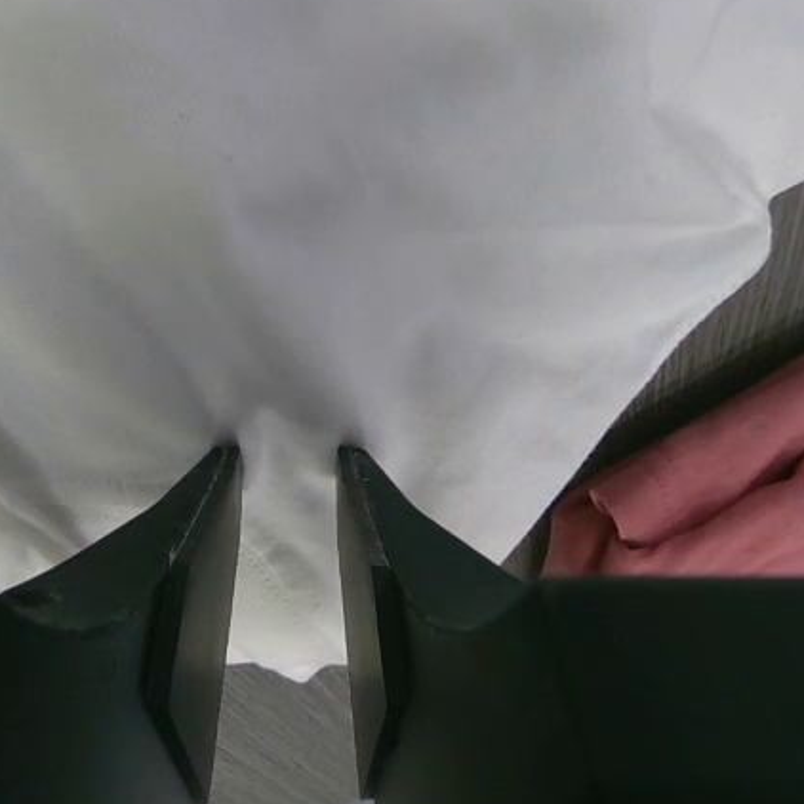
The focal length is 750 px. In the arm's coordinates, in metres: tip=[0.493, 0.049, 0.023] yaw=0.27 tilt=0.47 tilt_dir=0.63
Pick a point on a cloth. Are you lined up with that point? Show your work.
Cloth: pixel (75, 197)
Where the gripper would land: (278, 451)
Offset right in the image ≈ -0.029 m
Offset up in the image ≈ 0.060 m
Image right, in the arm's axes = (cos(yaw), sin(yaw)) = (cos(0.27), sin(0.27)) = (0.964, 0.267)
Image up, in the arm's axes = (-sin(yaw), cos(yaw)) = (-0.267, 0.964)
Move = offset right · image right + offset up · image up = -0.029 · (0.964, 0.267) + 0.060 · (-0.267, 0.964) = (-0.044, 0.050) m
New position = tip + move = (0.493, 0.049) + (-0.044, 0.050) = (0.449, 0.099) m
Distance to move = √((-0.044)² + 0.050²) = 0.067 m
Lined up (within 0.02 m)? 0.067 ≥ 0.02, so no
